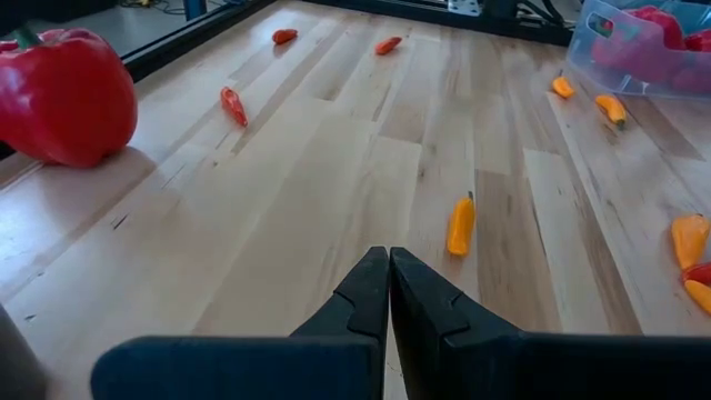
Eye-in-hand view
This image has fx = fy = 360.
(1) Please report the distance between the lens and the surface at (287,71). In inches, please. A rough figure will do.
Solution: Around 15 inches.
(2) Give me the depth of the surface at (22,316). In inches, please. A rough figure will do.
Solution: I'd estimate 6 inches.
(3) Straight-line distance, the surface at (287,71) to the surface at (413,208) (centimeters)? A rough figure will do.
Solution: Roughly 23 centimeters in a straight line.
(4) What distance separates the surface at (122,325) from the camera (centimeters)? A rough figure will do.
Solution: Approximately 16 centimeters.
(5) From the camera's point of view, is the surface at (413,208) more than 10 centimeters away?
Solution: Yes.
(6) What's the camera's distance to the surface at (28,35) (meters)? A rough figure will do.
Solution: The camera is 0.20 meters from the surface at (28,35).
